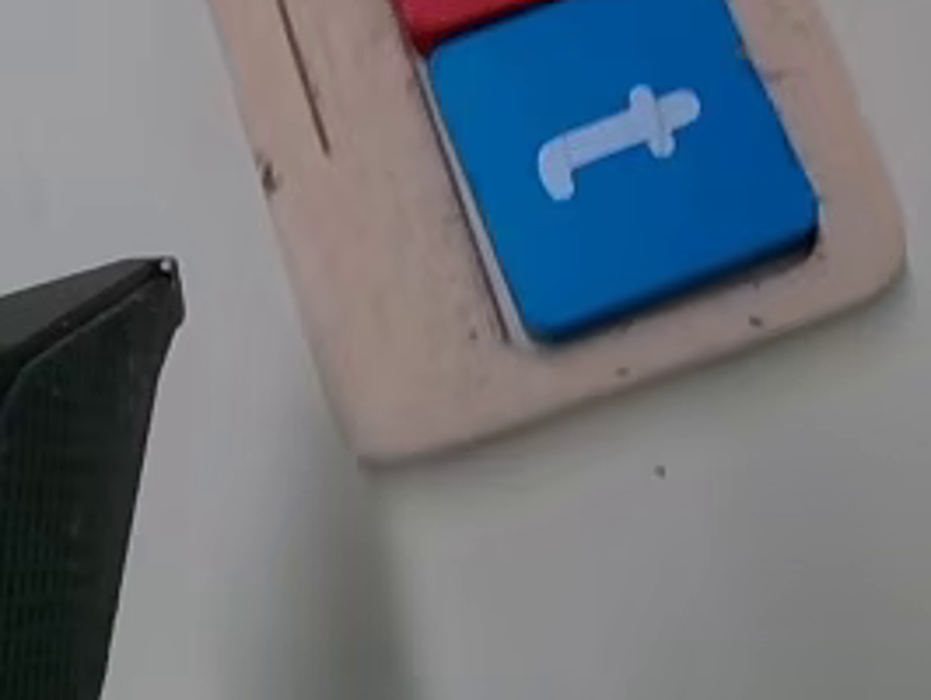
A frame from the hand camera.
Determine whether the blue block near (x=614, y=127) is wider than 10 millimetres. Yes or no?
Yes.
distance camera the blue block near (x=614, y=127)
136 millimetres.
